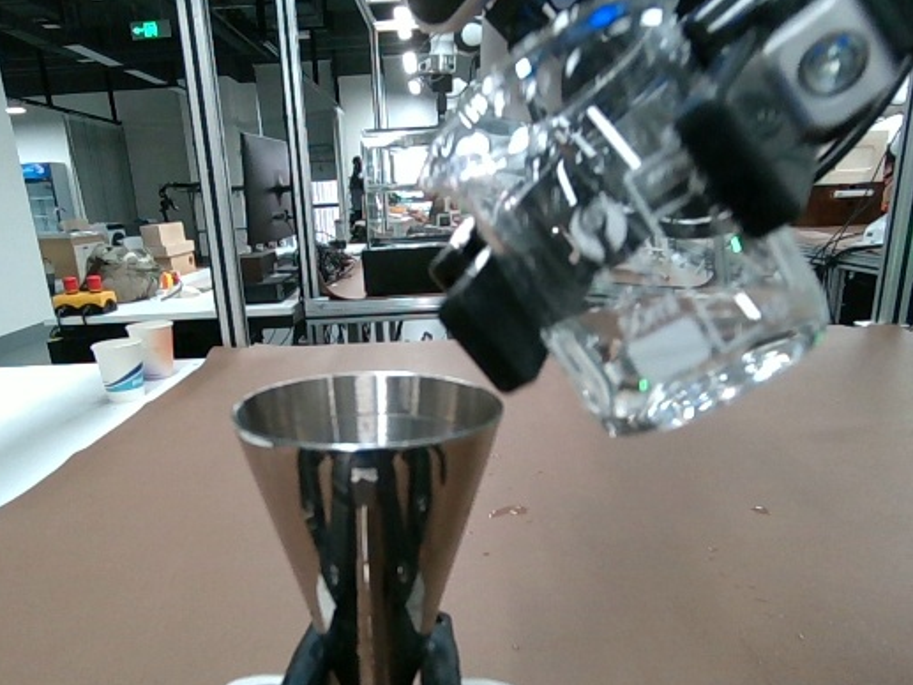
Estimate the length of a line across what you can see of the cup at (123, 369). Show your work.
Real span ≈ 5.8 cm
Edge pixels: (101, 371), (143, 368)
Apparent span = √((143 − 101)² + (371 − 368)²) = 42 px
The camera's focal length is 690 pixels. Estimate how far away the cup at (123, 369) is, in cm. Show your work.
Distance from the camera = focal length × real span ÷ apparent span = 690 × 5.8 ÷ 42 = 95.3 cm
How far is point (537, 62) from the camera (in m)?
0.16
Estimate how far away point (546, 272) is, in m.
0.17
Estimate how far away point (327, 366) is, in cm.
110.3
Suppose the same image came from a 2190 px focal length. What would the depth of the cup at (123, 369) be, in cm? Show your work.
Distance from the camera = focal length × real span ÷ apparent span = 2190 × 5.8 ÷ 42 = 302.4 cm
